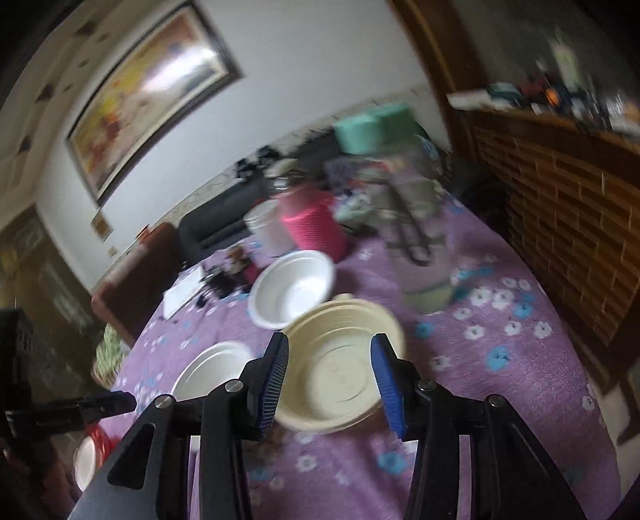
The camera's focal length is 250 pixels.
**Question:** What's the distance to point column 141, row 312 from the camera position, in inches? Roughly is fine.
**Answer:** 50 in

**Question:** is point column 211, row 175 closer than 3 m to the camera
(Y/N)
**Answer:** Y

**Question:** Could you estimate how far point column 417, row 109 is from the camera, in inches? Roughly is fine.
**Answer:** 52 in

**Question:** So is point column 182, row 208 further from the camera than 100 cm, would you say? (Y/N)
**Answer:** Y

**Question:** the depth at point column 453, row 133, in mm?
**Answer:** 1173 mm

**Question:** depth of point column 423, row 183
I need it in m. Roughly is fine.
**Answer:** 0.17 m

